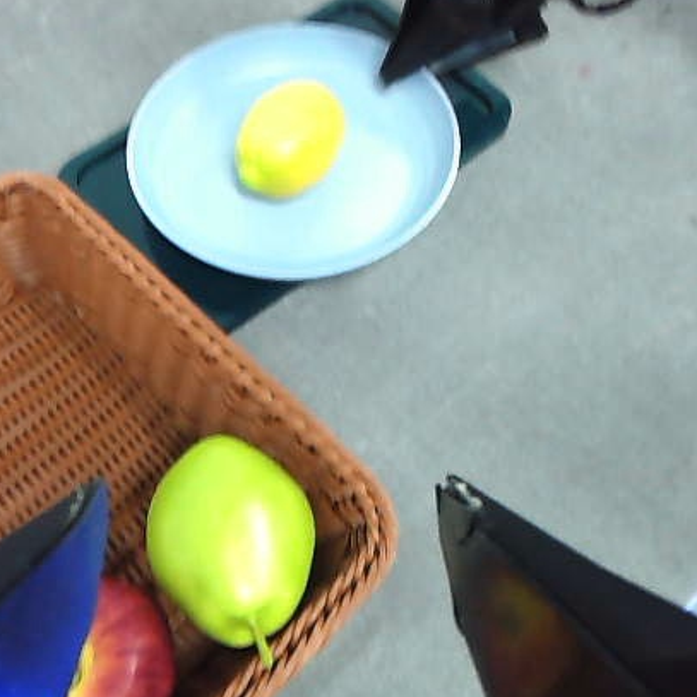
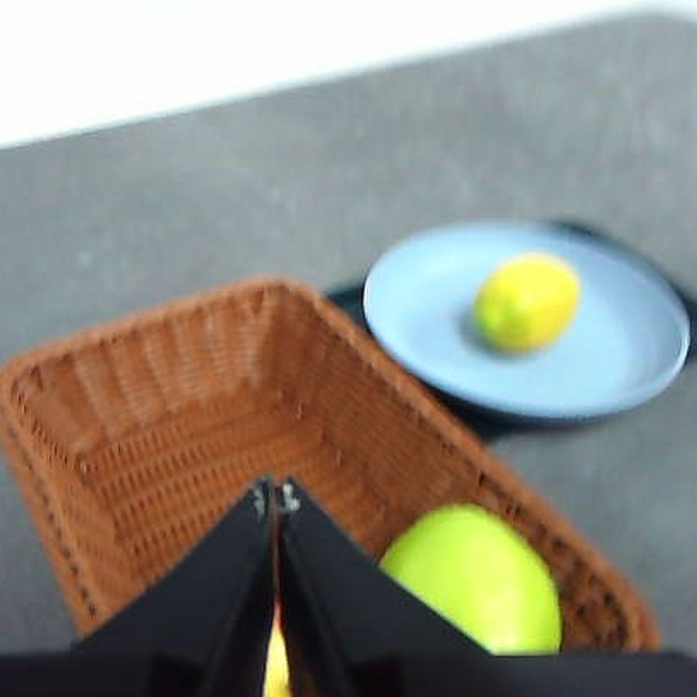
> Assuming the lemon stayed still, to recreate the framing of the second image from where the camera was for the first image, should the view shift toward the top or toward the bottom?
Toward the top.
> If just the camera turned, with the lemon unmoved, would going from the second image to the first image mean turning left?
No.
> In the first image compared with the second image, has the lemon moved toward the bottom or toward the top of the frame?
Toward the top.
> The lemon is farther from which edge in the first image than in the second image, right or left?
Right.
